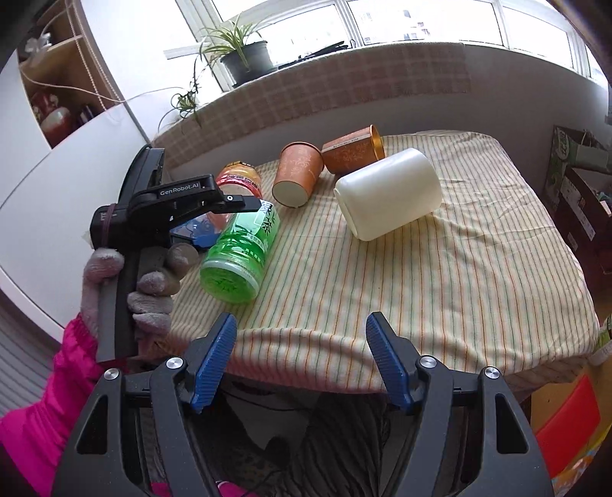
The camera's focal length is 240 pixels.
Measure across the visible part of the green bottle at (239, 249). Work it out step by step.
Physical size ≈ 5.5 cm
Edge pixels: (216, 241), (266, 259)
Apparent size = sqrt((266 - 216)^2 + (259 - 241)^2) = 53 px
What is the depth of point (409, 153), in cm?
20.0
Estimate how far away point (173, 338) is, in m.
0.24
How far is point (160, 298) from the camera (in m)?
0.18
